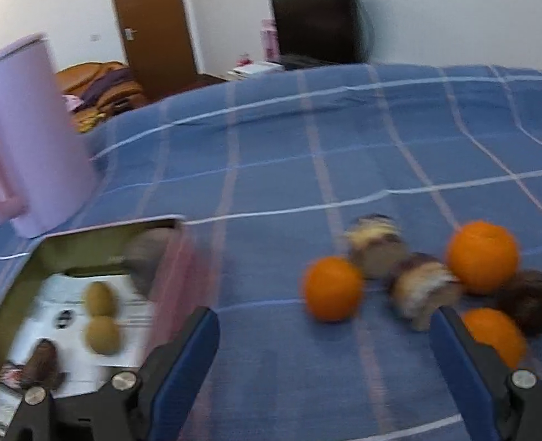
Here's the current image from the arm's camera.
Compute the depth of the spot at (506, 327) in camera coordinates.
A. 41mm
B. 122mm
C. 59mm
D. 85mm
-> B. 122mm
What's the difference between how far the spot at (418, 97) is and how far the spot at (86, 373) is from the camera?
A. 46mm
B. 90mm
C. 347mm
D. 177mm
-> D. 177mm
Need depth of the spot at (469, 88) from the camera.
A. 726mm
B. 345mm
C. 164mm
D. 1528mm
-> B. 345mm
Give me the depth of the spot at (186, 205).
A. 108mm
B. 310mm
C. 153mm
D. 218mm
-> B. 310mm
